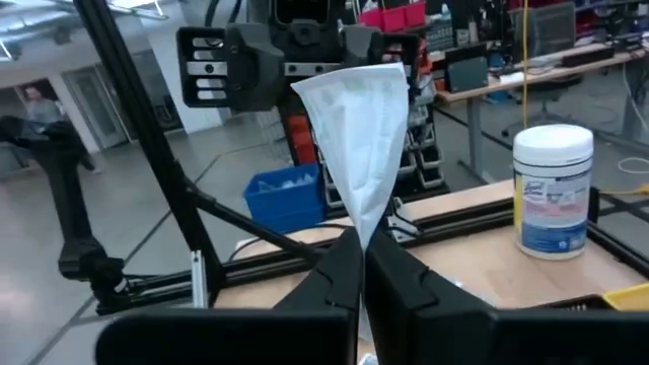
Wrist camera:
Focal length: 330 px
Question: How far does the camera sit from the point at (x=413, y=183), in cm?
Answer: 235.6 centimeters

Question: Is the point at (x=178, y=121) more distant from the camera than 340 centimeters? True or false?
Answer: true

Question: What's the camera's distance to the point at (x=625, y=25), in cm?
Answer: 249.0 centimeters

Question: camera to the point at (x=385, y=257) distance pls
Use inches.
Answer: 3.2 inches

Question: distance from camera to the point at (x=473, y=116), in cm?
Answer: 245.0 centimeters

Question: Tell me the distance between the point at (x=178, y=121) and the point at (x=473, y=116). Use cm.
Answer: 475.3 centimeters

